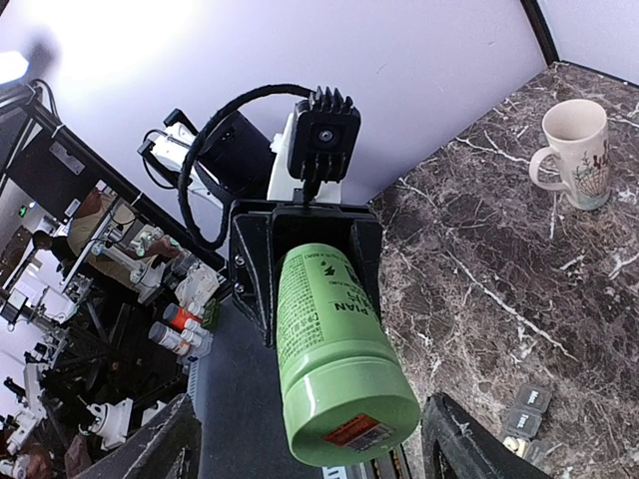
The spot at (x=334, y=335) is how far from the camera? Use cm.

12.3 cm

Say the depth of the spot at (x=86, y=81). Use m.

0.564 m

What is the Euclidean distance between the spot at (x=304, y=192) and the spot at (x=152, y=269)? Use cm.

129.9 cm

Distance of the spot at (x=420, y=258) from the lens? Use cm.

56.0 cm

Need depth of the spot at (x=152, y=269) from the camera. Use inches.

52.4 in

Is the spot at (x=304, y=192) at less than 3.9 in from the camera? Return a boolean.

False

